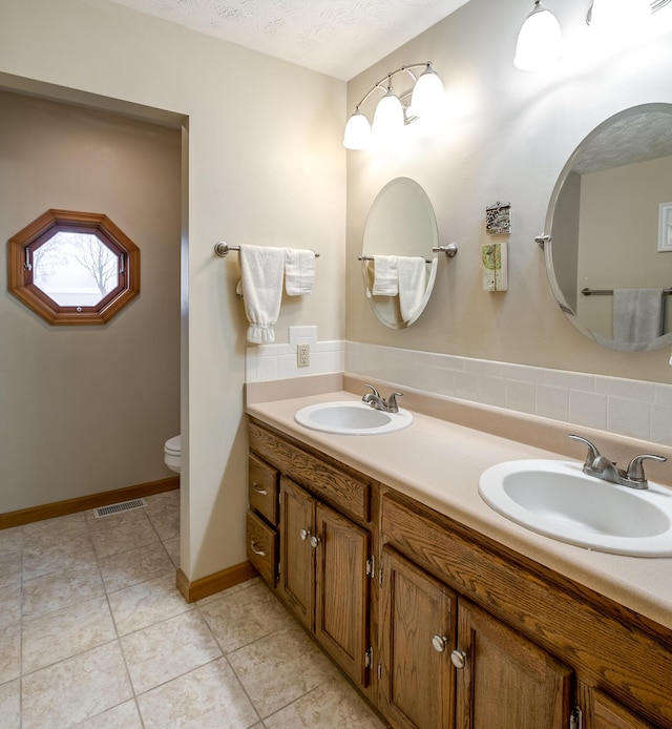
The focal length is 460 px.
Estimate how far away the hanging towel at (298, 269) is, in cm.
203.5
